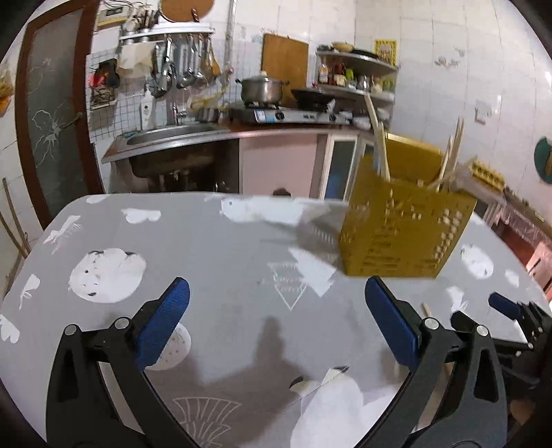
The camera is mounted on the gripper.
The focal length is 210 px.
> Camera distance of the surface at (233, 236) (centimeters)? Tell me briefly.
The surface at (233, 236) lies at roughly 28.4 cm from the camera.
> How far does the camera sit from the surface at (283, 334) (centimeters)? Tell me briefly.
Measured from the camera, the surface at (283, 334) is 17.7 cm away.
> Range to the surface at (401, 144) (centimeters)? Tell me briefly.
From the lens, the surface at (401, 144) is about 22.2 cm away.
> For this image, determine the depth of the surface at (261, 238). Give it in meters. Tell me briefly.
In camera coordinates, the surface at (261, 238) has a depth of 0.288 m.
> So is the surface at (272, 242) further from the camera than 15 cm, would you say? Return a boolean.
True
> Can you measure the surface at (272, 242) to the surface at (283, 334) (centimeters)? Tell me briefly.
Going straight from the surface at (272, 242) to the surface at (283, 334) covers 13.2 cm.
